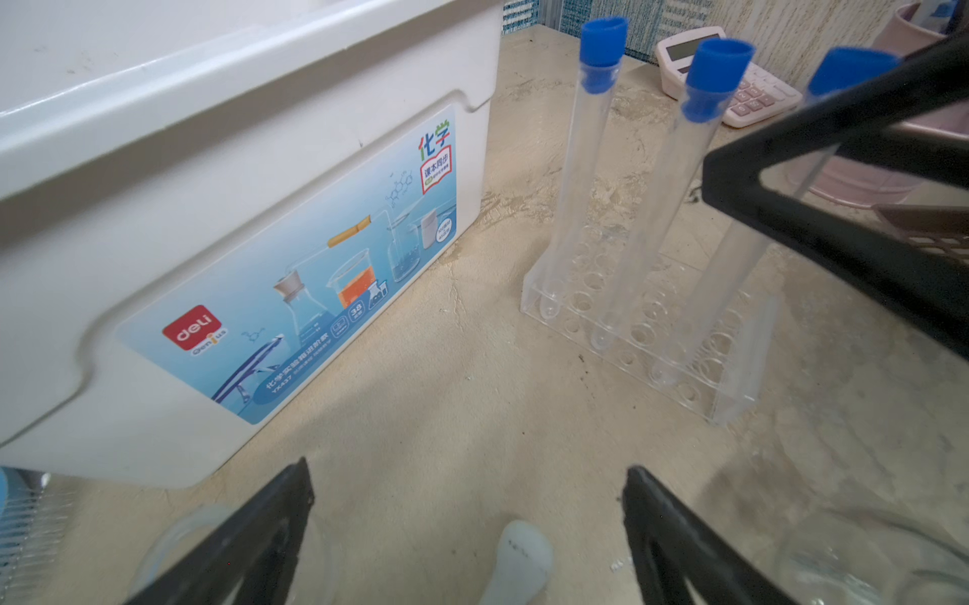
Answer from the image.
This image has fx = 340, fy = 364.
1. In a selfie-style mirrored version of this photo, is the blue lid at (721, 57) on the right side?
No
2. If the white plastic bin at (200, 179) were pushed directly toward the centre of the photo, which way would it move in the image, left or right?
Right
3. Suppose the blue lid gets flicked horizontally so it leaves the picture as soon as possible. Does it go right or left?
Right
